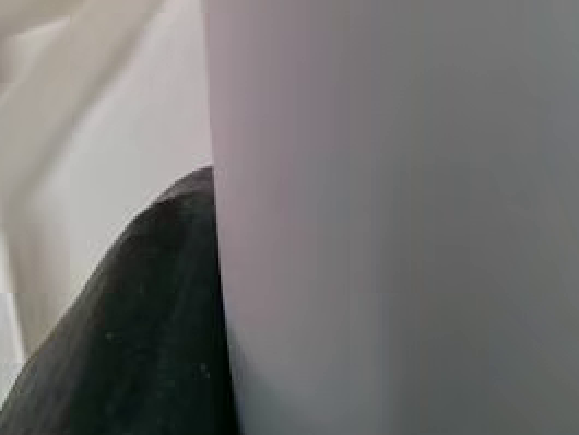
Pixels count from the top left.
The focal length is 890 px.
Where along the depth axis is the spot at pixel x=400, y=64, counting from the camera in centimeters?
5.1 centimeters

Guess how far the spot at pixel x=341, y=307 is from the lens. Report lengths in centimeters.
5.7 centimeters

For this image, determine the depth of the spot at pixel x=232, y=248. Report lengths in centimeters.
6.2 centimeters

